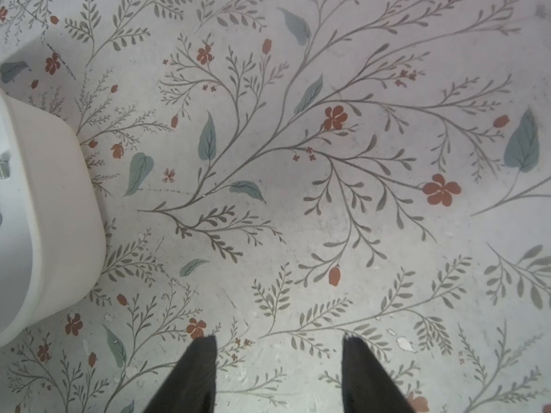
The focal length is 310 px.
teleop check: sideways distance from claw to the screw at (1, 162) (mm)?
Something like 234 millimeters to the left.
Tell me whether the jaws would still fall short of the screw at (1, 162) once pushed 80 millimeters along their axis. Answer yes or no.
Yes
